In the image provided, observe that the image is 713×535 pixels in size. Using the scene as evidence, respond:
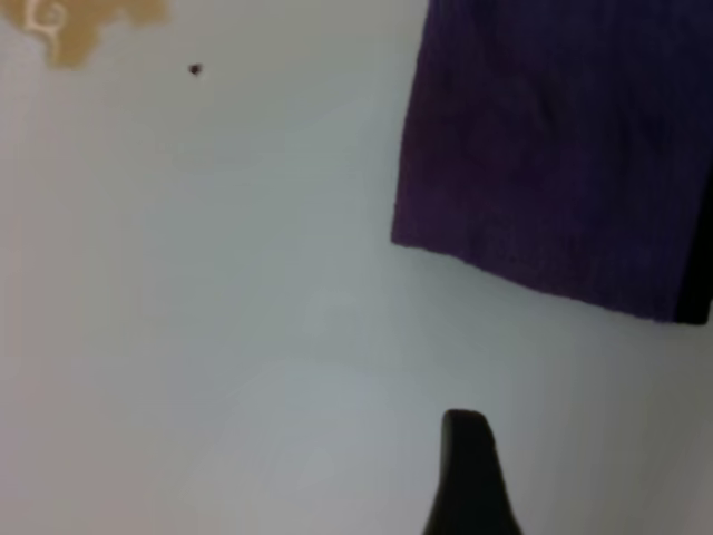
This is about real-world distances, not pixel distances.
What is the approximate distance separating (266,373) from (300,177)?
0.255 ft

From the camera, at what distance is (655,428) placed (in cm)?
25.4

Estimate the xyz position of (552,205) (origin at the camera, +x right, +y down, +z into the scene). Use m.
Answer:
(0.070, -0.023, 0.235)

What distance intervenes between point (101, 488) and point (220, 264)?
0.107 metres

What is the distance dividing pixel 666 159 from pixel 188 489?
21.8 centimetres

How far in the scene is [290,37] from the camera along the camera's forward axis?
248 millimetres

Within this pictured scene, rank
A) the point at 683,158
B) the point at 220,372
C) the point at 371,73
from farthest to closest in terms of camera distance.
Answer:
the point at 220,372, the point at 371,73, the point at 683,158

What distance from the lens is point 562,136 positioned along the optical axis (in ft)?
0.757

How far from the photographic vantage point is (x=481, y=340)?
0.837 ft

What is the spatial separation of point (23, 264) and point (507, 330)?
190mm

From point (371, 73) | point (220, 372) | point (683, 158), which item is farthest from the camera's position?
point (220, 372)

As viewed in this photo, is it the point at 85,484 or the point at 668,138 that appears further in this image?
the point at 85,484

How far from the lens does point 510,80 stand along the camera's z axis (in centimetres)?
23.0

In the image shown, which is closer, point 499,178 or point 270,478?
point 499,178

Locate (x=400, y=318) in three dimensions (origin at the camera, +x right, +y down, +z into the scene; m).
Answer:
(0.019, 0.017, 0.257)

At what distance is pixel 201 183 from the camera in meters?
0.258

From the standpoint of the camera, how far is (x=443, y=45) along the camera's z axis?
229mm

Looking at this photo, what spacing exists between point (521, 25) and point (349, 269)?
104 mm

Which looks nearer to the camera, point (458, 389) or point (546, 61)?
point (546, 61)

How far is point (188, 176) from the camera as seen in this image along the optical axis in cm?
25.8

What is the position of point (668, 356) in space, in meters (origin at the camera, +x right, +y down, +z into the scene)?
(0.116, 0.030, 0.249)

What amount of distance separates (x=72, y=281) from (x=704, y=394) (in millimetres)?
243

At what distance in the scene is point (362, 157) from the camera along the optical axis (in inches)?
9.86
